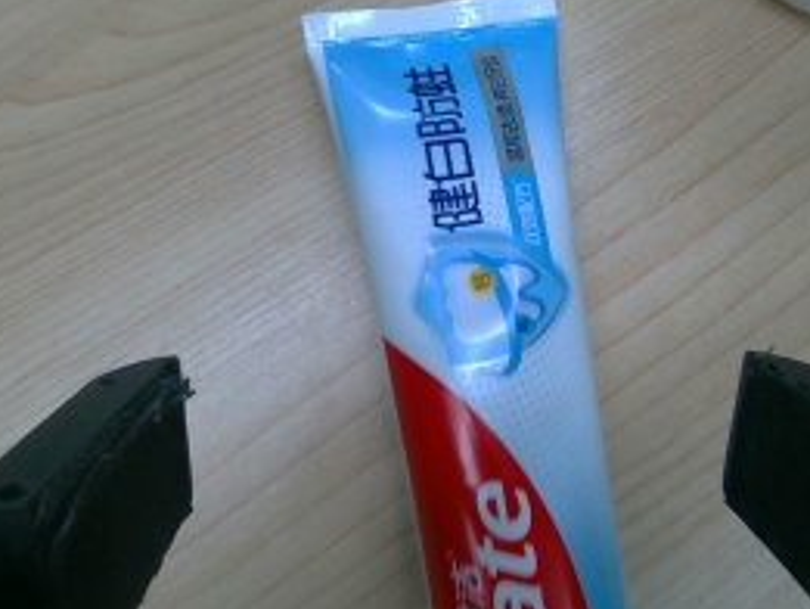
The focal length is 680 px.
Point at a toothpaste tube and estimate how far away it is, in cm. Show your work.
Location: (436, 76)
Endpoints: (392, 378), (589, 353)
Size in pixels = sqrt((589 - 392)**2 + (378 - 353)**2) = 199 px
Actual size ~ 4.0 cm
Depth = focal length * actual size / size in pixels = 680 * 4.0 / 199 = 13.7 cm
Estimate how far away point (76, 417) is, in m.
0.079
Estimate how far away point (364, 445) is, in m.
0.157
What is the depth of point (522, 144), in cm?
14.1
